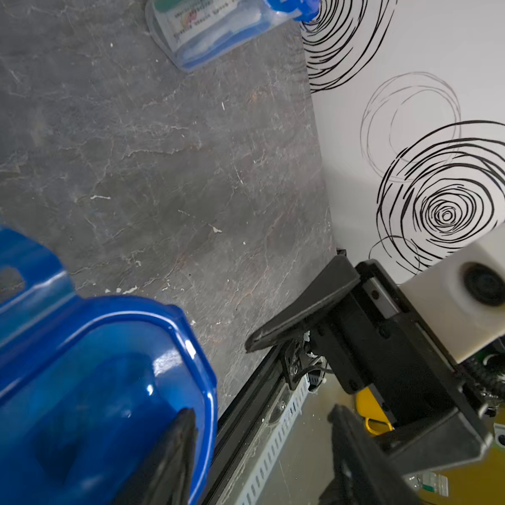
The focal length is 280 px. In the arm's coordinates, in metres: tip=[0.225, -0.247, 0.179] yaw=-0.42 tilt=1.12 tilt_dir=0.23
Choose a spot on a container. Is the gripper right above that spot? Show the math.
Container: at (195, 28)
Where the gripper would land: (214, 402)
Offset right in the image ≈ 0.083 m (as if seen from straight overhead; perspective puts the point's pixel left of the landing spot)
Offset up in the image ≈ 0.257 m
Image right, in the arm's axes = (cos(yaw), sin(yaw)) = (cos(-0.42), sin(-0.42)) = (0.913, -0.408)
Image up, in the arm's axes = (-sin(yaw), cos(yaw)) = (0.408, 0.913)
Move = offset right × image right + offset up × image up = 0.083 × (0.913, -0.408) + 0.257 × (0.408, 0.913) = (0.181, 0.201) m
Goal = tip + move = (0.225, -0.247) + (0.181, 0.201) = (0.406, -0.046) m
Distance to move = √(0.181² + 0.201²) = 0.270 m
Lined up (within 0.02 m)? 0.270 ≥ 0.02, so no
